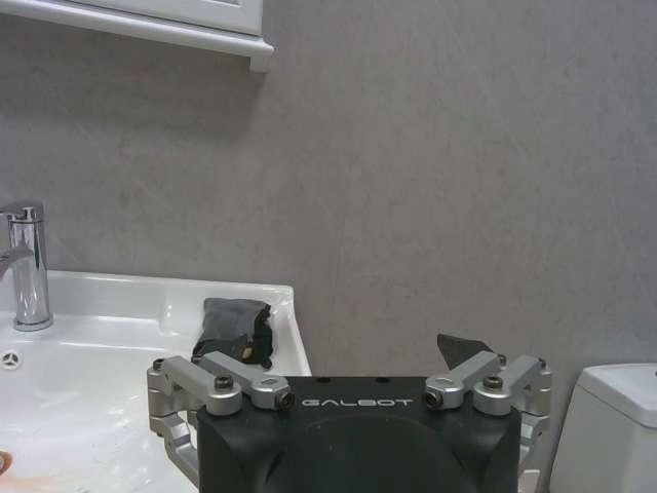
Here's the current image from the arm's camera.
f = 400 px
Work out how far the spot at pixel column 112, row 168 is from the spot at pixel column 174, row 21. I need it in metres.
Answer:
They're about 0.256 meters apart.
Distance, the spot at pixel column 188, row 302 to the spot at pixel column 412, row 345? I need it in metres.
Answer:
I'd say 0.453 meters.
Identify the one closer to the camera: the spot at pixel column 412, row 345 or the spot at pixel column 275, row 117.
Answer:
That would be the spot at pixel column 275, row 117.
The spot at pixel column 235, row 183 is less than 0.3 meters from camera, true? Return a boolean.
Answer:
false
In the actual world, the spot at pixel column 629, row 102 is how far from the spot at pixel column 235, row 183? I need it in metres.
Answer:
Estimated: 0.792 meters.
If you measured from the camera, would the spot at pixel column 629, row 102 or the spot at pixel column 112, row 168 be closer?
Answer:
The spot at pixel column 112, row 168 is in front.
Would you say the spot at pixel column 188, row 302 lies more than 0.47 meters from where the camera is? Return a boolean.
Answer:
true
